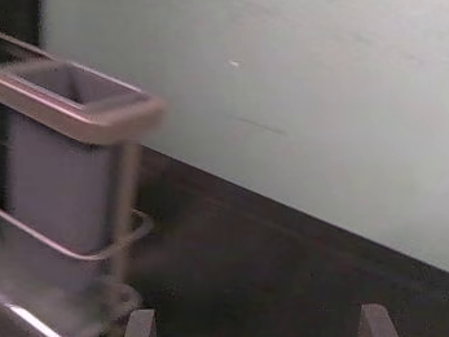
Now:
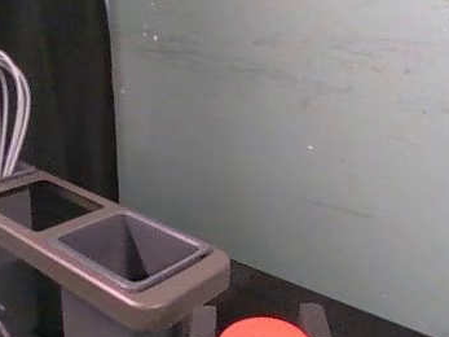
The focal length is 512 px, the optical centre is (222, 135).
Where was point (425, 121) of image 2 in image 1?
[339, 46]
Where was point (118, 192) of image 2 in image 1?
hidden
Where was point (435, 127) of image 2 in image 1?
[347, 53]
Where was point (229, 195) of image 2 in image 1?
hidden
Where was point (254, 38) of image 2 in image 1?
out of view
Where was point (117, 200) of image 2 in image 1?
hidden
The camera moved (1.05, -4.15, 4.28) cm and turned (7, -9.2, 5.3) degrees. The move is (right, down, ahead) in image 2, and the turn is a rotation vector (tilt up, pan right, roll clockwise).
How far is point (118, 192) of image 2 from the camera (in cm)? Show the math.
Same point in image 1: hidden, so can't triangulate
Depth ≈ 106.4 cm
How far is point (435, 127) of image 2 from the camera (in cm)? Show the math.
Same point in image 1: (347, 53)
Lens distortion: small
Corrected for the turn = (347, 53) rotated by (-7, 9.2, -5.3) degrees = (430, 98)
Disparity in y = 98 − 127 = -29 px
Pixels from centre = 98 − 135 = -37 px
Depth = (focal length × move down − pixels from centre × move ahead) / disparity = (512 × (-4.15) − (-37) × 4.28) / (-29) = (-2124.8 − (-158.36)) / (-29) = -1966.44 / (-29) = 67.8 cm
